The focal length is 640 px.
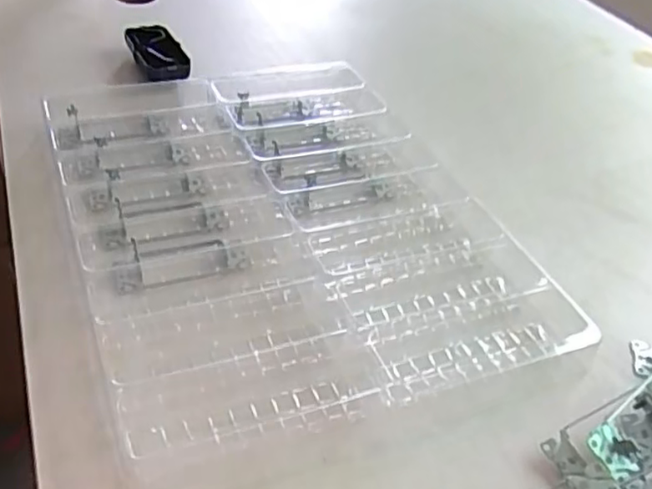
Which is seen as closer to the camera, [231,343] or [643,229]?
[231,343]

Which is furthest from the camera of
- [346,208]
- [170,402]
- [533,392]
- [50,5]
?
[50,5]

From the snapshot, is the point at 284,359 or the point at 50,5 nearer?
the point at 284,359

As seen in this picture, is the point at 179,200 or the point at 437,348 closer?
the point at 437,348

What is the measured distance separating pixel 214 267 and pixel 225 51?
0.808 metres

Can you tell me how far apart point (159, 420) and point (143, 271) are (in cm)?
12.3

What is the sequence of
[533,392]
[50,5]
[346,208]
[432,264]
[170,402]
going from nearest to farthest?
1. [170,402]
2. [533,392]
3. [432,264]
4. [346,208]
5. [50,5]

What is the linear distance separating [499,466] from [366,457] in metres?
0.084

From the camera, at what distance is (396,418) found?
1.392 feet

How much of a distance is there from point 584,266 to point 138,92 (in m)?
0.446

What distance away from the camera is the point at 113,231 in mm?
508

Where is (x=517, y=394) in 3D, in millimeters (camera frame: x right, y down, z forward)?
(132, 104, 449)

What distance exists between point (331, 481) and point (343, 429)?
0.122 ft

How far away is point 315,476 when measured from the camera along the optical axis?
1.264 ft

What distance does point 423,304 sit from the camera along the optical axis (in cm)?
49.5

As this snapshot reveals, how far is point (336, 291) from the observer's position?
0.495 metres

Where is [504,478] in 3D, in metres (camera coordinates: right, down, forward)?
(0.109, 0.144, 0.397)

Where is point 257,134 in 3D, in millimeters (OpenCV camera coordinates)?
(-67, -106, 622)

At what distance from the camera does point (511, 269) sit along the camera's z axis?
20.71 inches

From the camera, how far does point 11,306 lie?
3.073 ft

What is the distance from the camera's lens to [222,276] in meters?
0.499

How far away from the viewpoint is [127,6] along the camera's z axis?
0.857m

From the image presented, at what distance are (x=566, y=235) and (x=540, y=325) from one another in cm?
12.0
